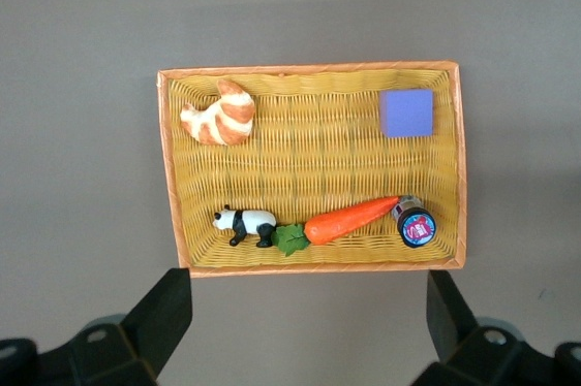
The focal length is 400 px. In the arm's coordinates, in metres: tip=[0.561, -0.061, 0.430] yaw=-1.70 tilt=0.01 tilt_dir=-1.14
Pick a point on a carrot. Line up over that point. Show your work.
Carrot: pixel (327, 226)
Spot straight below the gripper: (324, 161)
Offset right in the image: about 0.003 m
Offset up in the image: about -0.089 m
Image right, in the arm's axes = (cos(yaw), sin(yaw)) = (cos(-1.70), sin(-1.70)) = (-0.129, -0.992)
Image up, in the arm's axes = (-sin(yaw), cos(yaw)) = (0.992, -0.129)
Move = offset right * image right + offset up * image up = 0.003 * (-0.129, -0.992) + (-0.089) * (0.992, -0.129) = (-0.089, 0.009) m
Goal = tip + move = (0.561, -0.061) + (-0.089, 0.009) = (0.472, -0.052) m
Length of the move = sqrt((-0.089)^2 + 0.009^2) = 0.089 m
Lined up before the move (within 0.02 m)? 0.089 >= 0.02, so no
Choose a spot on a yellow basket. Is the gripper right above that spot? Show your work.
Yellow basket: pixel (315, 156)
Spot straight below the gripper: (324, 161)
Offset right in the image: about -0.012 m
Offset up in the image: about 0.008 m
Image right, in the arm's axes = (cos(yaw), sin(yaw)) = (cos(-1.70), sin(-1.70)) = (-0.129, -0.992)
Image up, in the arm's axes = (-sin(yaw), cos(yaw)) = (0.992, -0.129)
Move = offset right * image right + offset up * image up = -0.012 * (-0.129, -0.992) + 0.008 * (0.992, -0.129) = (0.009, 0.011) m
Goal = tip + move = (0.561, -0.061) + (0.009, 0.011) = (0.570, -0.050) m
Length of the move = sqrt(0.009^2 + 0.011^2) = 0.014 m
Lined up (within 0.02 m)? 0.014 < 0.02, so yes
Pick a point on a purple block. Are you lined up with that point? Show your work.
Purple block: pixel (405, 109)
Spot straight below the gripper: (324, 161)
Offset right in the image: about 0.109 m
Offset up in the image: about 0.074 m
Image right, in the arm's axes = (cos(yaw), sin(yaw)) = (cos(-1.70), sin(-1.70)) = (-0.129, -0.992)
Image up, in the arm's axes = (-sin(yaw), cos(yaw)) = (0.992, -0.129)
Move = offset right * image right + offset up * image up = 0.109 * (-0.129, -0.992) + 0.074 * (0.992, -0.129) = (0.059, -0.118) m
Goal = tip + move = (0.561, -0.061) + (0.059, -0.118) = (0.620, -0.179) m
Length of the move = sqrt(0.059^2 + (-0.118)^2) = 0.132 m
Lined up (within 0.02 m)? 0.132 >= 0.02, so no
